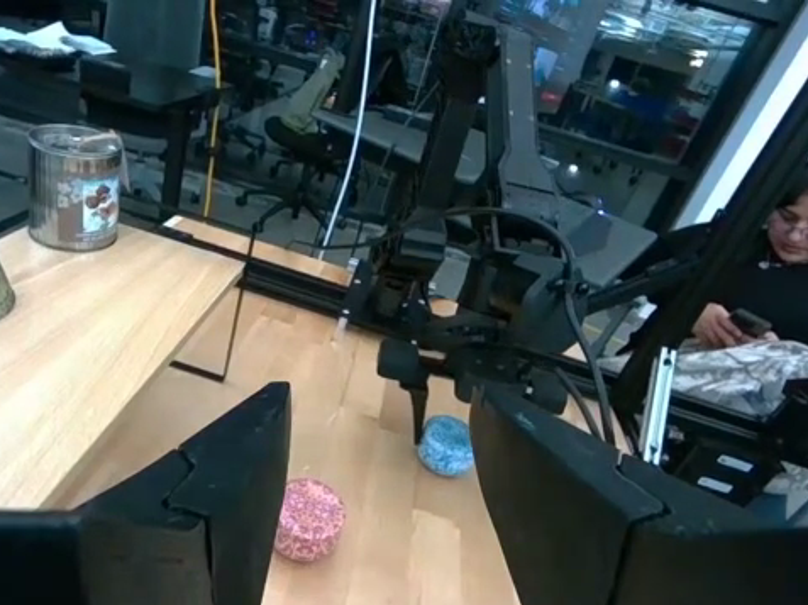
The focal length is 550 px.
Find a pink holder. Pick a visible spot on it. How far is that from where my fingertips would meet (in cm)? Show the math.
Where the fingertips would meet: at (379, 407), depth ~ 11.0 cm
Pink holder: at (314, 510), depth ~ 44.4 cm
Forward = object depth - fingertip depth = 44.4 - 11.0 = 33.4 cm
Right of the fingertips ~ -2.2 cm
Down from the fingertips ~ 14.3 cm
Distance = sqrt(forward**2 + right**2 + down**2) = sqrt(33.4**2 + (-2.2)**2 + 14.3**2) = 36.4 cm
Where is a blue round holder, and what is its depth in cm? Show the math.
Position in the image: (446, 451)
Edge pixels: (445, 416), (445, 475)
Size in the image = 475 - 416 = 59 px
Actual size ~ 6.2 cm
Distance from the camera = focal length * actual size / size in the image = 550 * 6.2 / 59 = 57.8 cm
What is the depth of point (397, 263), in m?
0.72
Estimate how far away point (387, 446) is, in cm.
59.2
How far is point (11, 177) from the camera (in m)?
2.90
